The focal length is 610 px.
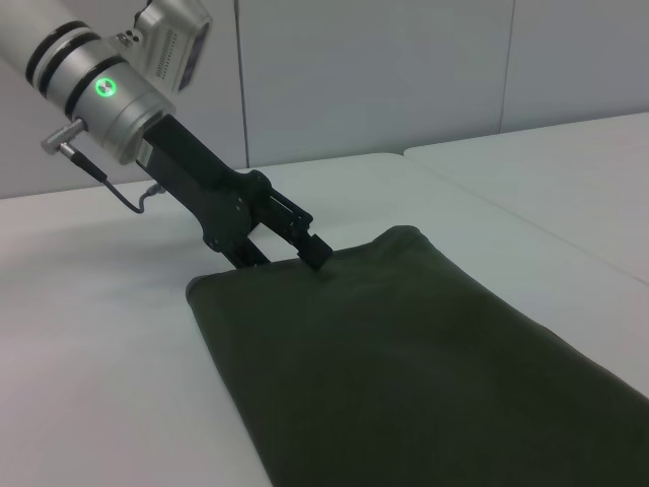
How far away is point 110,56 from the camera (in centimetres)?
43.9

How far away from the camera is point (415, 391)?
0.37 meters

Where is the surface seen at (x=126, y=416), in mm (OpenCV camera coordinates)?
(-118, 99, 357)

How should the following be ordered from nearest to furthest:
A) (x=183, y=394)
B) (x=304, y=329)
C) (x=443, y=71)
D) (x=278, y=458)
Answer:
(x=278, y=458), (x=183, y=394), (x=304, y=329), (x=443, y=71)

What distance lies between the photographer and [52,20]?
0.42 metres

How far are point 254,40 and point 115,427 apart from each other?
521 mm

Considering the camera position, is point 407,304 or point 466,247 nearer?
point 407,304

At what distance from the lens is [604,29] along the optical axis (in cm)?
91.7

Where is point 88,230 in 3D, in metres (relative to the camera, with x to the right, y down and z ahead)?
(-0.239, -0.014, 0.610)

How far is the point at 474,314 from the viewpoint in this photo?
17.85 inches

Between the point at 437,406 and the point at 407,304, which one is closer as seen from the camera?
the point at 437,406

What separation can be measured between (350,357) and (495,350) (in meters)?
0.10

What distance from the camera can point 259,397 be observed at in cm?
36.8

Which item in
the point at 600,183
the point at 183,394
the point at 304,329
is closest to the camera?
the point at 183,394

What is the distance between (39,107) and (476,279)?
1.654ft

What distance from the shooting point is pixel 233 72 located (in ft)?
2.43

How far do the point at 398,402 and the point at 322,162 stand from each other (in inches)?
19.23

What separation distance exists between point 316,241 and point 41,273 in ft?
0.80

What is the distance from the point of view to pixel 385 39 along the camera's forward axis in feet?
2.62

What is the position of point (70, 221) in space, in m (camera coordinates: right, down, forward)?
(-0.265, -0.024, 0.630)

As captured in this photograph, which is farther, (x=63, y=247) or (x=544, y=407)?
(x=63, y=247)

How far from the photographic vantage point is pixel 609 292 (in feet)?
1.57

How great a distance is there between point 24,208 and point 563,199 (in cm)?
57.9
